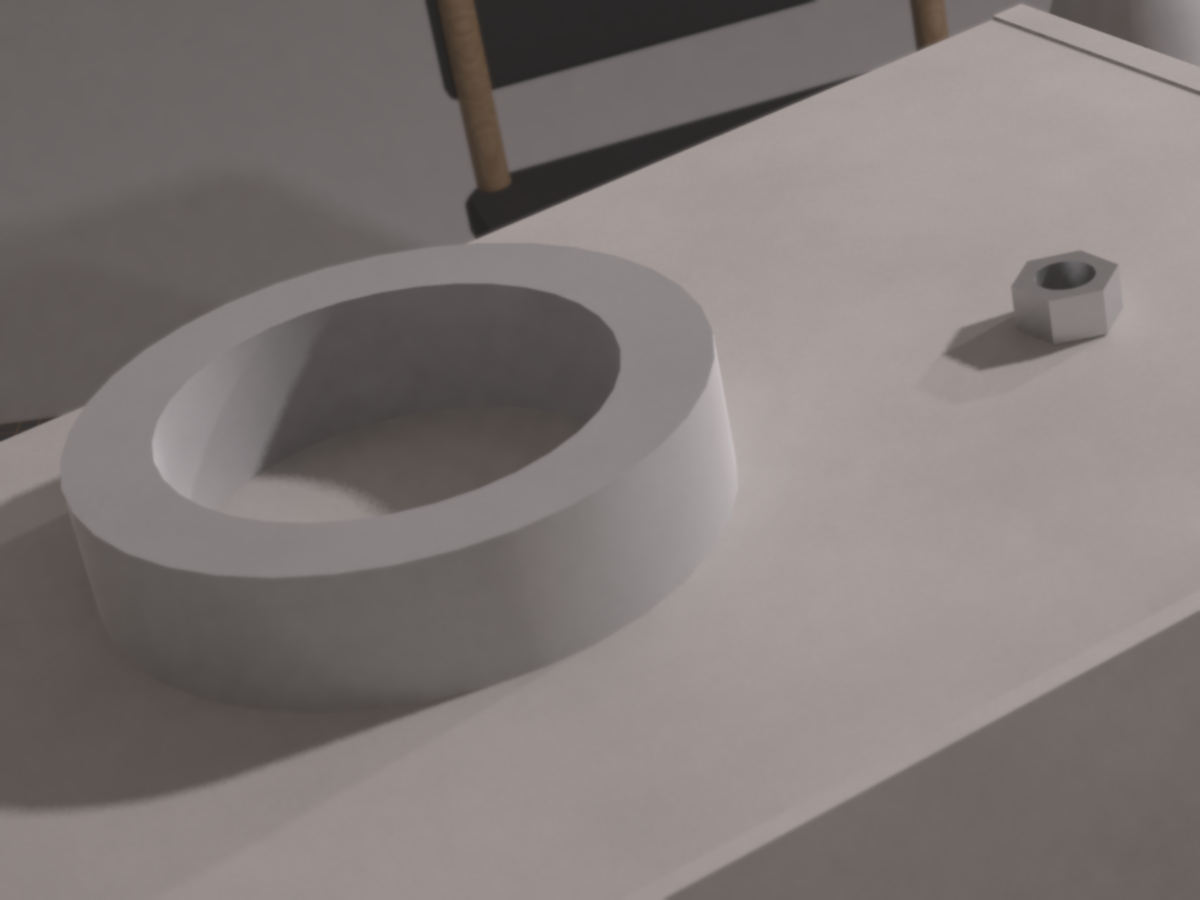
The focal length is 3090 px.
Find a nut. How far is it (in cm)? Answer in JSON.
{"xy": [1067, 297], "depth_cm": 51.3}
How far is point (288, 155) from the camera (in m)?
3.800
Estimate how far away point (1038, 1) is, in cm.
380.5
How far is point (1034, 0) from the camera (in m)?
3.810
